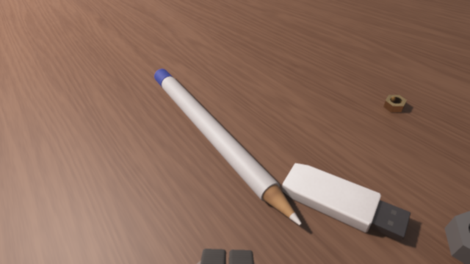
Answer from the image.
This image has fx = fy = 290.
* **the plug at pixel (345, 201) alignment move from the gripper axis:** 5 centimeters right; 2 centimeters up
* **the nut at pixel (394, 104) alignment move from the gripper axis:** 9 centimeters right; 6 centimeters up
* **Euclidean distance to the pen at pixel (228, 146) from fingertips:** 6 centimeters
